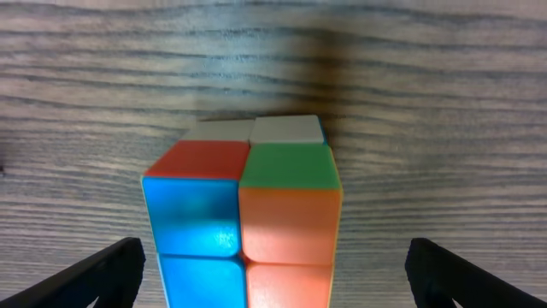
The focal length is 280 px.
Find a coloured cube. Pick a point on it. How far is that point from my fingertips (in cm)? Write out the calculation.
Where the fingertips would meet: at (270, 254), depth ≈ 9.5 cm
Coloured cube: at (203, 281), depth ≈ 8.0 cm
Forward = object depth - fingertip depth = 8.0 - 9.5 = -1.5 cm
Right of the fingertips ≈ -1.9 cm
Down from the fingertips ≈ 0.3 cm
Distance = √(forward² + right² + down²) = √((-1.5)² + (-1.9)² + 0.3²) = 2.4 cm
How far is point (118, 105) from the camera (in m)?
0.113
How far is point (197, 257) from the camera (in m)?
0.076
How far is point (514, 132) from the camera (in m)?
0.108
